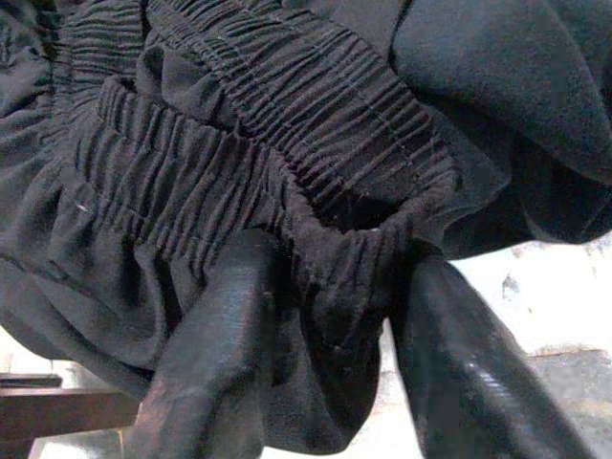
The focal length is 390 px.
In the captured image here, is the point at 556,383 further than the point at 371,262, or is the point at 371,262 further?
the point at 556,383

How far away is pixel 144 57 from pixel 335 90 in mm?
51

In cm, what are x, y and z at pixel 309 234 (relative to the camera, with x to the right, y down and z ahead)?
(0.0, 0.1, 7.8)

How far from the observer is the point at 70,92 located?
0.13 meters

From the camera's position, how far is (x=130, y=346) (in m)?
0.12

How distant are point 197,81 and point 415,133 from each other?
55mm

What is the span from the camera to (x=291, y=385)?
9.4 centimetres

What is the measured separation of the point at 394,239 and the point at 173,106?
66 millimetres

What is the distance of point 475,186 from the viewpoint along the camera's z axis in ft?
0.33

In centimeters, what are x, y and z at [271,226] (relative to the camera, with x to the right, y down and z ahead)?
(-1.0, -0.1, 9.4)

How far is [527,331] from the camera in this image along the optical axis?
1.841 feet

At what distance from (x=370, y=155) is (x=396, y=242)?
0.03 m

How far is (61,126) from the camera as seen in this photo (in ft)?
0.42

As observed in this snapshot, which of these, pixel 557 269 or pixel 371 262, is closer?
pixel 371 262

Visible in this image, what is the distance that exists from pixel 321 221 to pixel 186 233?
3.6cm

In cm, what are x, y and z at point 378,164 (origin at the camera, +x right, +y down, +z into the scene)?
(1.6, -1.5, 9.2)

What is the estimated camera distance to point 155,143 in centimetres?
10.0

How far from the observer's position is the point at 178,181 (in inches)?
3.91

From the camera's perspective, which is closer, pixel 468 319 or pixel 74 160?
pixel 468 319

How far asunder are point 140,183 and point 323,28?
0.06m

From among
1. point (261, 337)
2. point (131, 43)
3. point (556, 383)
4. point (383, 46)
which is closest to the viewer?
point (261, 337)

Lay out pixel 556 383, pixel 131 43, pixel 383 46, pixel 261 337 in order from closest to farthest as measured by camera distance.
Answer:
pixel 261 337 → pixel 383 46 → pixel 131 43 → pixel 556 383

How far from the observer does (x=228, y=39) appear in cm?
9.7
